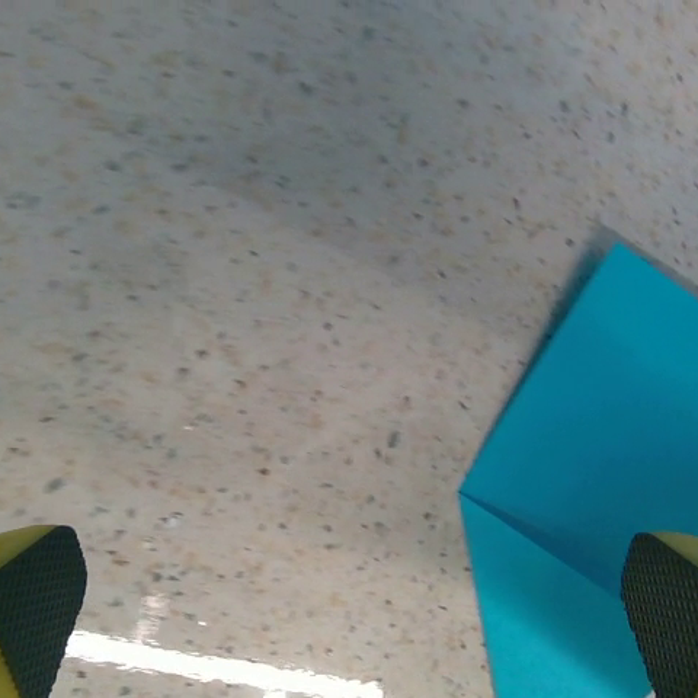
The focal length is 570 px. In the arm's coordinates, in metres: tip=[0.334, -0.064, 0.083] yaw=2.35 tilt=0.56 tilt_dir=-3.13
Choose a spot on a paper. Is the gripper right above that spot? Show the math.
Paper: pixel (646, 407)
Spot straight below the gripper: (250, 451)
Offset right in the image ≈ 0.141 m
Offset up in the image ≈ 0.004 m
Image right, in the arm's axes = (cos(yaw), sin(yaw)) = (cos(2.35), sin(2.35)) = (-0.703, 0.711)
Image up, in the arm's axes = (-sin(yaw), cos(yaw)) = (-0.711, -0.703)
Move = offset right · image right + offset up · image up = 0.141 · (-0.703, 0.711) + 0.004 · (-0.711, -0.703) = (-0.102, 0.097) m
Goal = tip + move = (0.334, -0.064) + (-0.102, 0.097) = (0.232, 0.033) m
Length of the move = √((-0.102)² + 0.097²) = 0.141 m
Lined up (within 0.02 m)? 0.141 ≥ 0.02, so no
